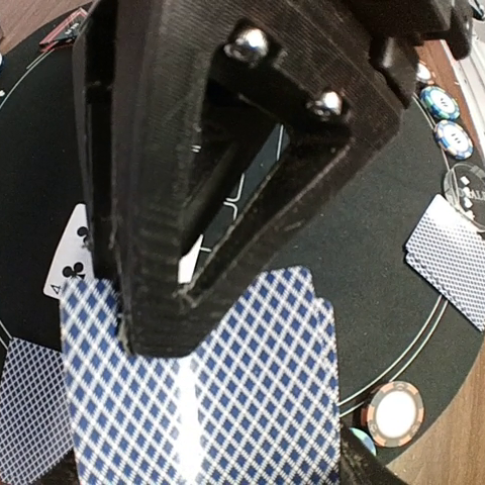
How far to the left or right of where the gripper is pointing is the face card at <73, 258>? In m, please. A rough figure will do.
The lateral shift required before the jaws line up with the face card at <73, 258> is 0.09 m left.
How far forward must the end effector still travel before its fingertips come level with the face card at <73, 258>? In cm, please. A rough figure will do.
In the pointing direction, the distance still to close between the jaws and the face card at <73, 258> is 11 cm.
